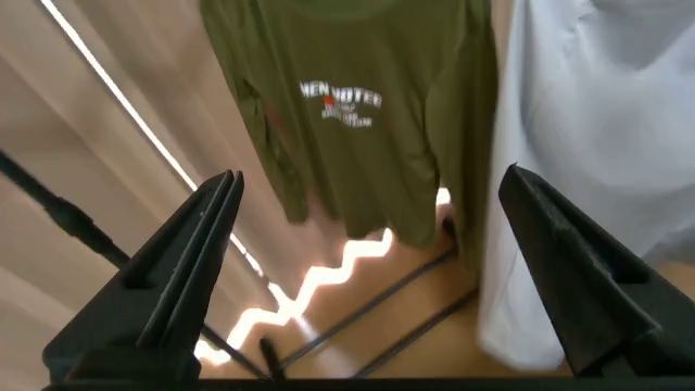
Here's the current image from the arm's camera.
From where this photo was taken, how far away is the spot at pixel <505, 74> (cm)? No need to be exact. 43
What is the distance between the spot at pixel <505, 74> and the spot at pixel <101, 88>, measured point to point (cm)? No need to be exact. 71
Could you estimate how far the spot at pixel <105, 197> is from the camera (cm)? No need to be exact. 78
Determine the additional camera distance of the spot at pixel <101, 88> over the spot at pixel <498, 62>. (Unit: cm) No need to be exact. 23
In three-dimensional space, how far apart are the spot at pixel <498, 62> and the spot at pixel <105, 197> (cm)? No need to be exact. 82
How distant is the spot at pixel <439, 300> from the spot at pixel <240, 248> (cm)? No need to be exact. 62
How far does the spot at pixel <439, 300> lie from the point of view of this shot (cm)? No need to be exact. 107
